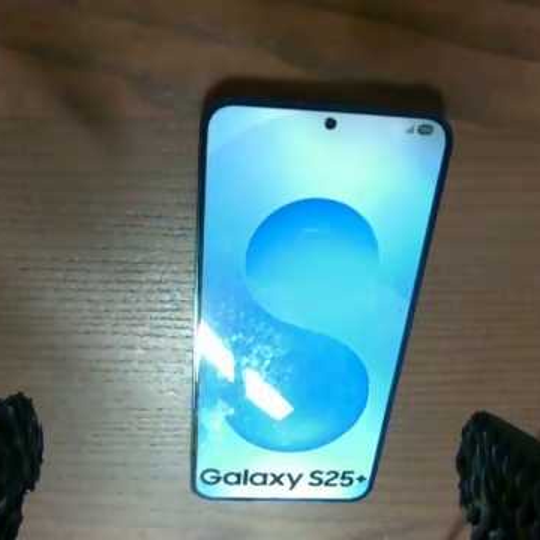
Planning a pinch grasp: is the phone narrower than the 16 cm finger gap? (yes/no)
Yes
